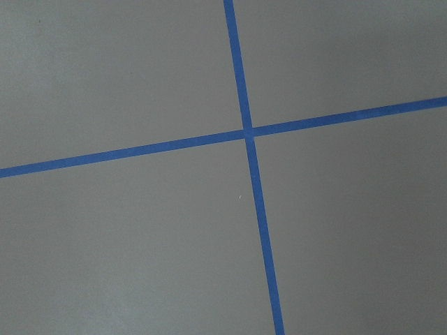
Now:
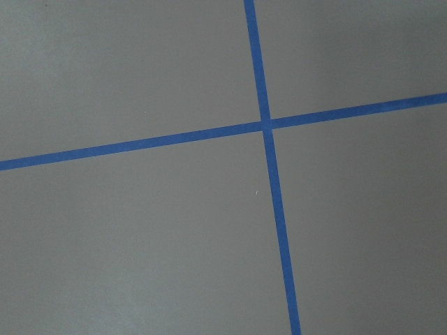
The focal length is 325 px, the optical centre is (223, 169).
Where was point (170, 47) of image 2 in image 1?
[157, 60]
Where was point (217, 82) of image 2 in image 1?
[201, 93]
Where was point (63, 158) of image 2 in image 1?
[56, 166]
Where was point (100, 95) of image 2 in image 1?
[91, 106]
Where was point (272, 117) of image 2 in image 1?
[253, 126]
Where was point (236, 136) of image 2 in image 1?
[220, 144]
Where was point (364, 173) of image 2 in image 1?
[341, 178]
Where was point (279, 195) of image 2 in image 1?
[261, 199]
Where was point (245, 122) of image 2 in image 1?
[228, 130]
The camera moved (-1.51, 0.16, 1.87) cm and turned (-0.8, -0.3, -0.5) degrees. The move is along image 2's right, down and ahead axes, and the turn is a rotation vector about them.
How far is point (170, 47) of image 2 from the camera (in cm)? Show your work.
In image 1: (157, 60)
Lens distortion: small
With the camera's turn undone = (157, 60) rotated by (0.8, 0.3, 0.5) degrees = (159, 54)
Disparity in x = 159 - 170 = -11 px
Pixels from centre = 159 - 223 = -64 px
Depth = (focal length * move right - pixels from centre * move ahead) / disparity = (325 * (-1.51) - (-64) * 1.87) / (-11) = (-490.75 - (-119.68)) / (-11) = -371.07 / (-11) = 33.7 cm
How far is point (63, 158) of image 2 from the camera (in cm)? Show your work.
In image 1: (56, 166)
Lens distortion: small
With the camera's turn undone = (56, 166) rotated by (0.8, 0.3, 0.5) degrees = (58, 160)
Disparity in x = 58 - 63 = -5 px, too small to triangulate
Depth by eye ≈ 35.0 cm
